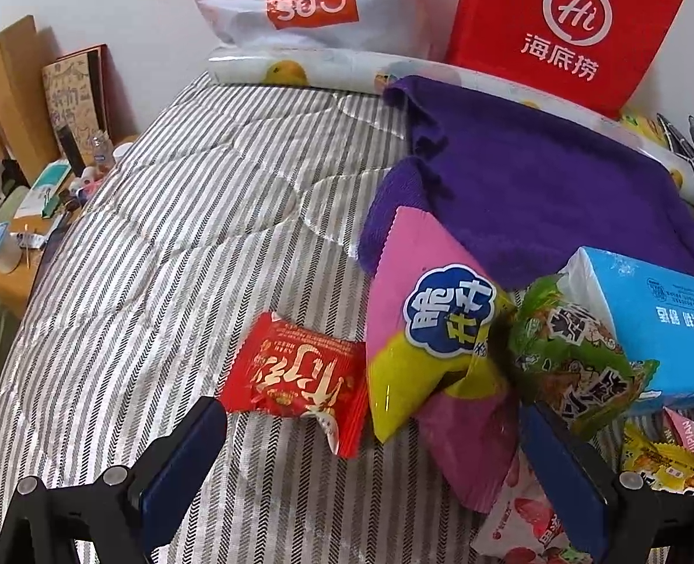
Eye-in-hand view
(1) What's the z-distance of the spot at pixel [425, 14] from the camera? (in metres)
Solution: 0.309 m
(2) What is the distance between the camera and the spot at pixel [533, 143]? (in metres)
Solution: 0.309 m
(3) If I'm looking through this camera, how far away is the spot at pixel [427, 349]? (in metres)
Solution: 0.121 m
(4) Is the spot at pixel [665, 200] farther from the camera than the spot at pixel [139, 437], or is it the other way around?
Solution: The spot at pixel [665, 200]
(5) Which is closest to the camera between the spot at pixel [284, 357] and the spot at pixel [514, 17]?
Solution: The spot at pixel [284, 357]
